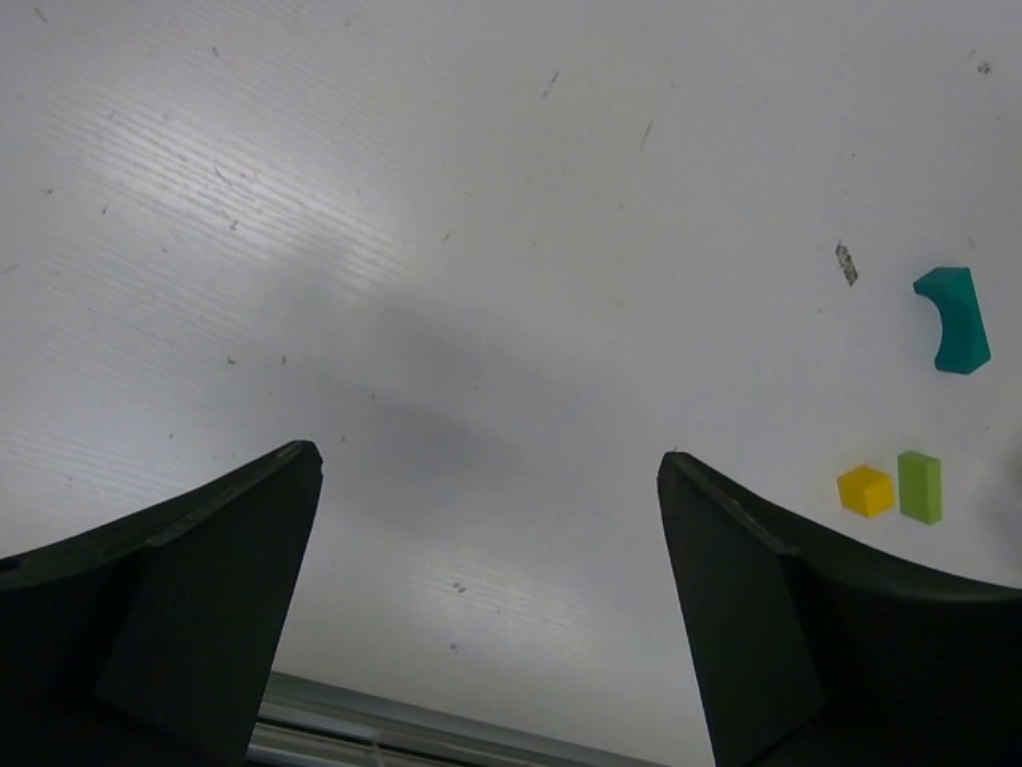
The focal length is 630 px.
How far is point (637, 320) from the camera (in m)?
0.390
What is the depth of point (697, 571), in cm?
11.9
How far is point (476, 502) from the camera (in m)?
0.382
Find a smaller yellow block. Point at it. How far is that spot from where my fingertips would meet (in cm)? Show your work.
Where the fingertips would meet: pixel (485, 459), depth ≈ 14.9 cm
Smaller yellow block: pixel (867, 488), depth ≈ 44.3 cm
Forward = object depth - fingertip depth = 44.3 - 14.9 = 29.4 cm
Right of the fingertips ≈ 26.0 cm
Down from the fingertips ≈ 5.4 cm
Total distance = √(forward² + right² + down²) = √(29.4² + 26.0² + 5.4²) = 39.6 cm
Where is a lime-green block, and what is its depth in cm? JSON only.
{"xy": [920, 491], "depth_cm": 46.6}
